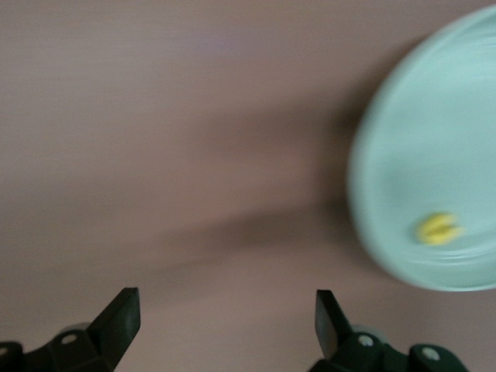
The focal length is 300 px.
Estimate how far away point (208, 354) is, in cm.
27.4
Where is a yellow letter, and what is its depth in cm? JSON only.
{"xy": [436, 229], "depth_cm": 23.2}
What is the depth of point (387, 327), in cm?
27.4
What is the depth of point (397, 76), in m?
0.19
